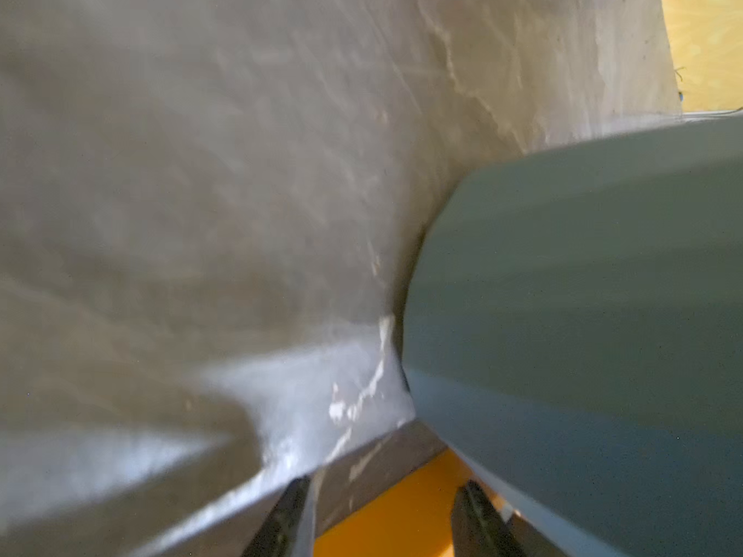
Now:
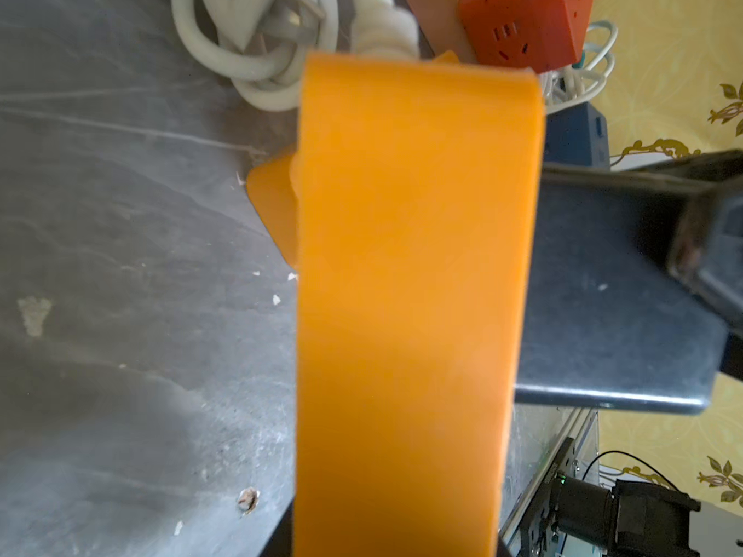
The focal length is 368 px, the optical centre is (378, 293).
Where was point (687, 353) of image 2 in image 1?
moved
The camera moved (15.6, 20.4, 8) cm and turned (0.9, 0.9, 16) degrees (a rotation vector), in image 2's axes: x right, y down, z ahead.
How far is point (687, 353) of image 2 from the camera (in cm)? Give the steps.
Same point in image 1: it moved, so can't triangulate
Depth ~ 7.6 cm
